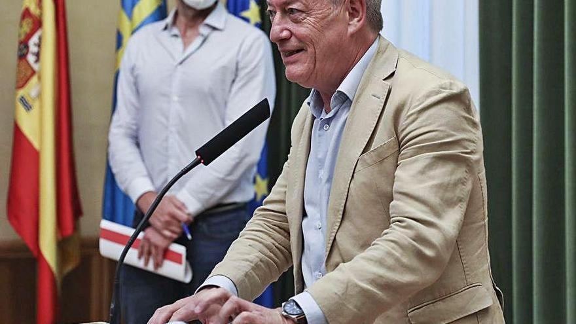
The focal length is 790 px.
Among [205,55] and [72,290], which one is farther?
[72,290]

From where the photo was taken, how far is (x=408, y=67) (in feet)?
5.33

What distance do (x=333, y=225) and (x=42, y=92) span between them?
8.67ft

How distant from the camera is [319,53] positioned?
5.40 feet

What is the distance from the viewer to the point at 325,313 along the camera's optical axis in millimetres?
1373

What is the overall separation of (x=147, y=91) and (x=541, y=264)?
186 cm

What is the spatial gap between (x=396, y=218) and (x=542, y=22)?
54.3 inches

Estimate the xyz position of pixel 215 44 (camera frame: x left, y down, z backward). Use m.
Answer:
(0.32, -0.52, -3.46)

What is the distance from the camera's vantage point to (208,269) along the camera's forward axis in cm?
325

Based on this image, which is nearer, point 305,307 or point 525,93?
point 305,307

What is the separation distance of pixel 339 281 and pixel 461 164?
0.32 metres

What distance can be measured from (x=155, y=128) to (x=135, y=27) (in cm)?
66

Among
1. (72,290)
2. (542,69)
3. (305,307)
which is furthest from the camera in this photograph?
(72,290)

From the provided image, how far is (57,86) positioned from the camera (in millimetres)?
3920

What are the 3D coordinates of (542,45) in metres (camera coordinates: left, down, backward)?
(-0.82, -0.38, -2.53)

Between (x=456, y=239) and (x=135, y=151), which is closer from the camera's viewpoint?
(x=456, y=239)

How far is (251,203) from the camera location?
3.92 metres

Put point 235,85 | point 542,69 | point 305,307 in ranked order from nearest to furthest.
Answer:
point 305,307 → point 542,69 → point 235,85

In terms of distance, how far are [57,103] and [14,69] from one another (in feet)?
1.80

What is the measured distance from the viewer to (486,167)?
9.24 ft

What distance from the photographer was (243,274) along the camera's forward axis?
165 cm

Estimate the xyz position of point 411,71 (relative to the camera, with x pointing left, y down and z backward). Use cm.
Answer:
(-25, -19, -161)

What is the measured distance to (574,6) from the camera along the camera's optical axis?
7.85 feet
